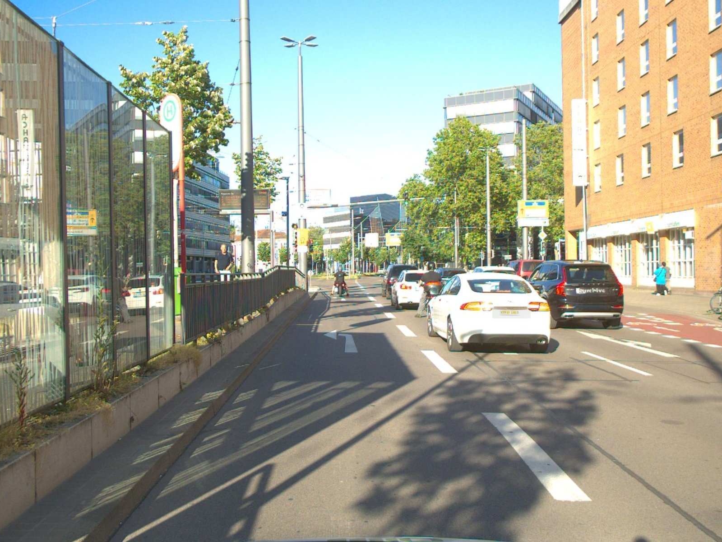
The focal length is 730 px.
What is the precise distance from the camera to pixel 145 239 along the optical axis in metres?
7.77

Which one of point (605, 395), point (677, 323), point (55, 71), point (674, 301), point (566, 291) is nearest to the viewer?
point (55, 71)

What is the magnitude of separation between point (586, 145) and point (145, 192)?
47.4m

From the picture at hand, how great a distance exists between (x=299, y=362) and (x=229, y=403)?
386 centimetres

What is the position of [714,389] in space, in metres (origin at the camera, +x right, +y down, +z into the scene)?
(4.67, 1.49, 9.74)

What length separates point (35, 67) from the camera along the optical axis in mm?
4983

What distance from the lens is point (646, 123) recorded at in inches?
1652

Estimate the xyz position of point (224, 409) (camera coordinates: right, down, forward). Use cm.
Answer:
(-148, 143, 788)

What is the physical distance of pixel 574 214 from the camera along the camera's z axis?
5453 centimetres

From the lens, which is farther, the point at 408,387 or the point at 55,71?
the point at 408,387

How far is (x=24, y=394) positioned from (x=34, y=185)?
1.43 metres

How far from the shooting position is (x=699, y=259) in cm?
3579

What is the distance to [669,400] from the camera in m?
8.88

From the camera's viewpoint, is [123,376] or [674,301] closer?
[123,376]

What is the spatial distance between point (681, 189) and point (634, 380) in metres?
30.2

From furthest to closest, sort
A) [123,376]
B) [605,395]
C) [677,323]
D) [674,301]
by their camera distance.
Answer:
1. [674,301]
2. [677,323]
3. [605,395]
4. [123,376]

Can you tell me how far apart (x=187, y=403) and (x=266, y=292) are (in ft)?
39.7

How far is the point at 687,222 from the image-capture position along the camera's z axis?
3612 centimetres

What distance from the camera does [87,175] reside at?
6448 mm

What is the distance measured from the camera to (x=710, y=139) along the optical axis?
34.4 metres

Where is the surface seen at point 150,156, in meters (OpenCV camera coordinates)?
(-2.34, -1.21, 8.03)

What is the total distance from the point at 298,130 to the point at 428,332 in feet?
90.4

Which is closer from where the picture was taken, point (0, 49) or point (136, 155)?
point (0, 49)
